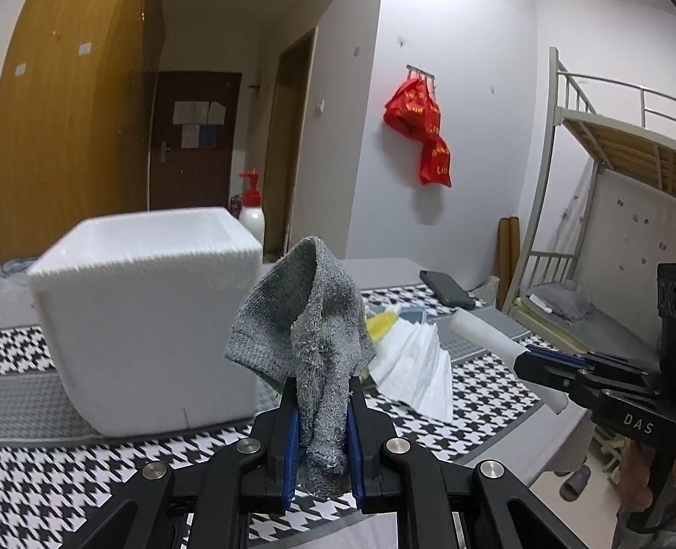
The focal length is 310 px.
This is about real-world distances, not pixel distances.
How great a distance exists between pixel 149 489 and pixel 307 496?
184mm

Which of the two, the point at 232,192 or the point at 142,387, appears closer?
the point at 142,387

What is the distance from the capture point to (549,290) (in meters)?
1.482

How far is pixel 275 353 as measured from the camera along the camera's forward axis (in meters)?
0.106

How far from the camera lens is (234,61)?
119.13 inches

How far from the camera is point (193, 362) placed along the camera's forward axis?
20.5 cm

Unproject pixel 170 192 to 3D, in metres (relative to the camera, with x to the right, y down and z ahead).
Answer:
(-2.030, -1.062, 3.311)

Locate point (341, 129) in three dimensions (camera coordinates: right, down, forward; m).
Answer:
(0.025, -0.815, 1.599)

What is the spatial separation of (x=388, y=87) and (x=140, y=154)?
2428 millimetres

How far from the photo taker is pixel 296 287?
0.111 metres

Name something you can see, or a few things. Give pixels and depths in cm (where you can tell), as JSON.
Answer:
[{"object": "white foam box", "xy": [143, 319], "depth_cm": 17.5}, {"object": "folded white towel", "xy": [414, 364], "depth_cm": 33.4}, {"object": "grey sock", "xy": [313, 338], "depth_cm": 9.9}, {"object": "houndstooth cloth", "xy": [18, 464]}, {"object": "pump bottle", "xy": [252, 207], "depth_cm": 43.5}, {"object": "white foam stick", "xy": [485, 334], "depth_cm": 19.2}]

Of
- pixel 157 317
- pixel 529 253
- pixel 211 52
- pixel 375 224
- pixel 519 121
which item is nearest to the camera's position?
pixel 157 317

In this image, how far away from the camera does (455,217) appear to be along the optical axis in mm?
1916

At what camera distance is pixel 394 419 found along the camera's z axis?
283 millimetres

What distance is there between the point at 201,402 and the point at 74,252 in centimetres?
17.0

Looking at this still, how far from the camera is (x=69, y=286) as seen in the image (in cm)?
13.9

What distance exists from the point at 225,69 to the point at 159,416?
4071 millimetres

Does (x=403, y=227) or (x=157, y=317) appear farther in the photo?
(x=403, y=227)
